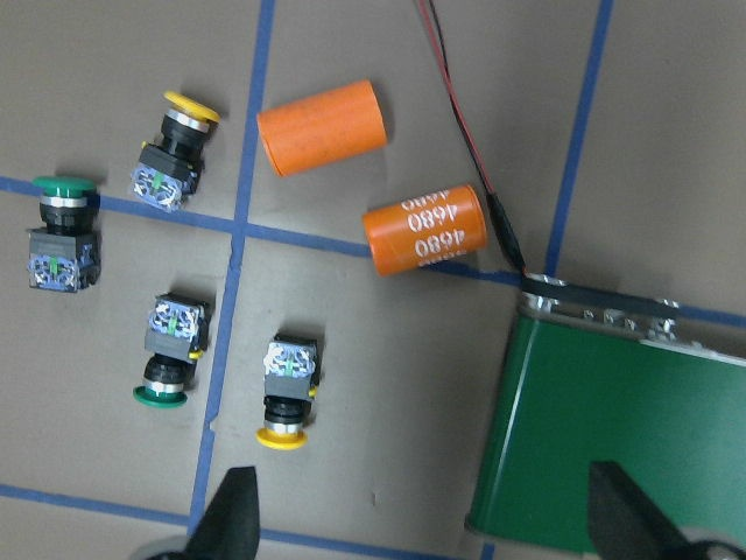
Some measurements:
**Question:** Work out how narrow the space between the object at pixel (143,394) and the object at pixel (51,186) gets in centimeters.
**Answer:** 14

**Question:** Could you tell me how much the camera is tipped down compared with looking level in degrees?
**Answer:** 82

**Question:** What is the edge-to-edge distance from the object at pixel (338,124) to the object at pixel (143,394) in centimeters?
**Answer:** 18

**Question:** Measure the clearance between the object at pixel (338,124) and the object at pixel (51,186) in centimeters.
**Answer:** 13

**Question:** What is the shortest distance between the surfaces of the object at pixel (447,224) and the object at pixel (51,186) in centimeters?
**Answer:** 19

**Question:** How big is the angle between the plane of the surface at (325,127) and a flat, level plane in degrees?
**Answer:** 0

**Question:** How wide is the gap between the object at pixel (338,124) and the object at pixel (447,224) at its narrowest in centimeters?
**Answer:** 4

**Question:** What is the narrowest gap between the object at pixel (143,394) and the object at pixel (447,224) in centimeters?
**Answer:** 17

